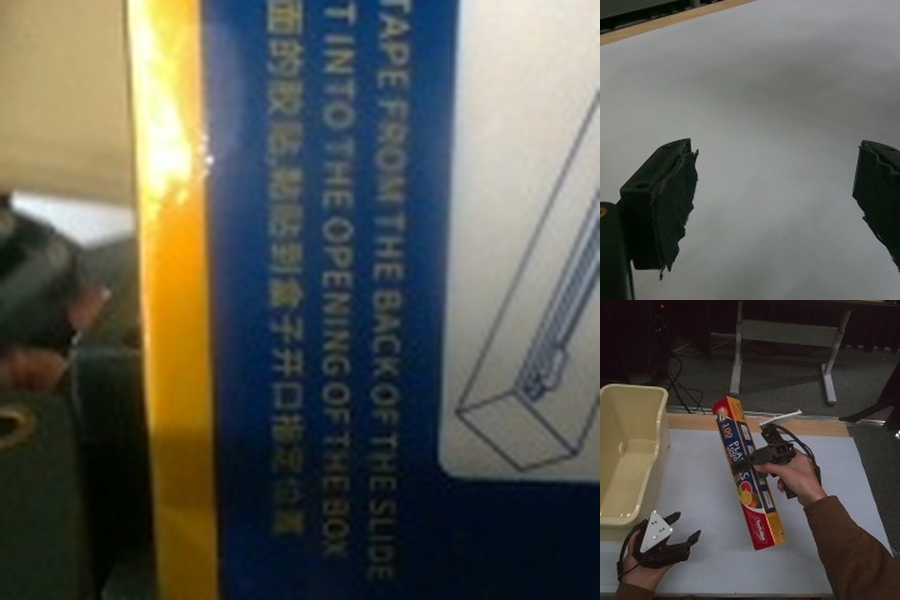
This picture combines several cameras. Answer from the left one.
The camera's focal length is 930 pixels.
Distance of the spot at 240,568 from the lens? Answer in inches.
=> It's 3.1 in away.
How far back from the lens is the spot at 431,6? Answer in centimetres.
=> The depth is 6.1 cm.
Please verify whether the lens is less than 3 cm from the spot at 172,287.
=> Nope
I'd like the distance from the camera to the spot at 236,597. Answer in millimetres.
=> Somewhere near 79 mm.
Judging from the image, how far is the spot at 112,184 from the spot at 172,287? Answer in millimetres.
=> Roughly 265 mm.
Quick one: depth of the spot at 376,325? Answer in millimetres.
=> Looks like 70 mm.
